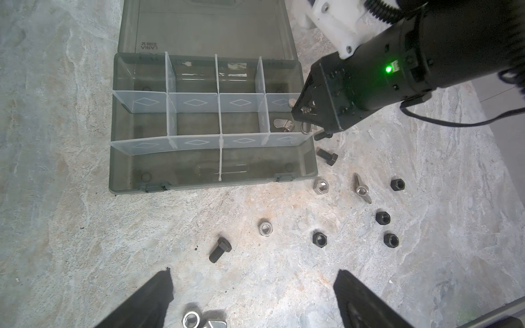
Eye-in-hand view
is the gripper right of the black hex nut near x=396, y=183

no

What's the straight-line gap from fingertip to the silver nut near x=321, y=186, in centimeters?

27.5 centimeters

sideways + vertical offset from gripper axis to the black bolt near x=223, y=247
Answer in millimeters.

left 43 millimeters and down 126 millimeters

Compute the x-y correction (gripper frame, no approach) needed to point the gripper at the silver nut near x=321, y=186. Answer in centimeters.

right 12.8 centimeters and down 8.2 centimeters

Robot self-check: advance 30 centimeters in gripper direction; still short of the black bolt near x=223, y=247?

no

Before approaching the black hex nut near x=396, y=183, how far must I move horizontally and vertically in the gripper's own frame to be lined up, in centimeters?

right 28.0 centimeters and down 8.7 centimeters

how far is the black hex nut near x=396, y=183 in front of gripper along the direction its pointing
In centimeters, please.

24.5 centimeters

